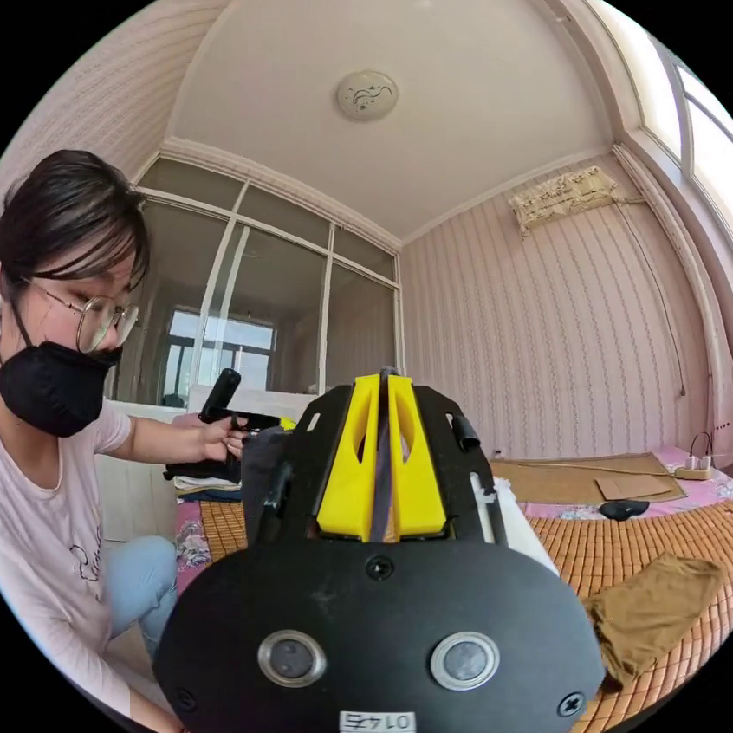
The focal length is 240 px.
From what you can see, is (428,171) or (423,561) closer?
(423,561)

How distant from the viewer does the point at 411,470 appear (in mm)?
69

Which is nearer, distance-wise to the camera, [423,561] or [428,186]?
[423,561]

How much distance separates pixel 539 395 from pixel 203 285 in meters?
2.688

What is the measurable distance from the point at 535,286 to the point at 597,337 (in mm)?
655

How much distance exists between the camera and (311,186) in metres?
2.171

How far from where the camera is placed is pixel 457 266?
2261mm

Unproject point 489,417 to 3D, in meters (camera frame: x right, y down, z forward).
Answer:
(0.991, 0.404, 1.767)

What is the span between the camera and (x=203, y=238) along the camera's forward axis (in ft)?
5.263

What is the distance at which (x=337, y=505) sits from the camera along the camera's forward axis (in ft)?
0.200

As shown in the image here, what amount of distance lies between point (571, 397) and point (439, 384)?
3.746 ft

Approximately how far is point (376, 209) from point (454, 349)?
1.820m

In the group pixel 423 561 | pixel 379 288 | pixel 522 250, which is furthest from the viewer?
pixel 379 288

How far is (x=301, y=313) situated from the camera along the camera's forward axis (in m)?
2.144

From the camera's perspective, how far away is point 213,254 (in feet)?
5.422

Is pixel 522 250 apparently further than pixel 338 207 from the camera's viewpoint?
No

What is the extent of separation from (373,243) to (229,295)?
1795 mm

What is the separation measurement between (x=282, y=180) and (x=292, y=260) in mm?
920

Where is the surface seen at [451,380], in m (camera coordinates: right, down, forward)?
(0.768, 0.126, 2.095)

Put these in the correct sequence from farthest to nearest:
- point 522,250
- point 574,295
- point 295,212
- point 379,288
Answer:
point 379,288 > point 295,212 > point 522,250 > point 574,295

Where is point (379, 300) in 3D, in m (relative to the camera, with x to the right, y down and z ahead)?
(0.140, -0.763, 2.735)

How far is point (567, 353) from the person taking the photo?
4.587ft

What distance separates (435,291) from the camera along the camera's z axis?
2.412m
